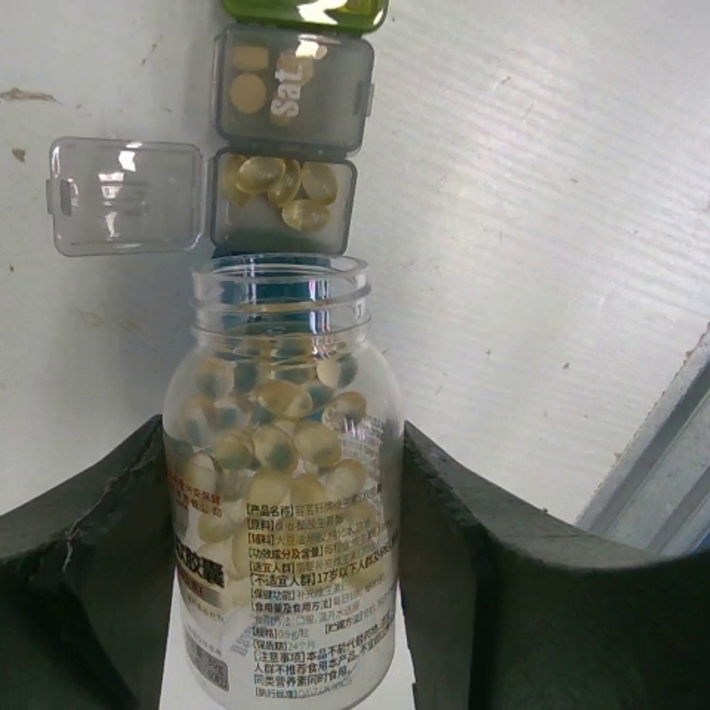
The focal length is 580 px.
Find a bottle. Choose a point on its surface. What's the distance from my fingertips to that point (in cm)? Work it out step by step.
Where the fingertips would meet: pixel (289, 431), depth ≈ 14.9 cm
Bottle: pixel (283, 420), depth ≈ 10.3 cm
Ahead = object depth − fingertip depth = 10.3 − 14.9 = -4.6 cm
Right of the fingertips ≈ -0.1 cm
Down from the fingertips ≈ -0.7 cm
Straight-line distance = √(ahead² + right² + down²) = √((-4.6)² + (-0.1)² + (-0.7)²) = 4.7 cm
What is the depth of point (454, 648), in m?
0.083
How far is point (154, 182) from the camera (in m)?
0.145
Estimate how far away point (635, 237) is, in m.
0.184
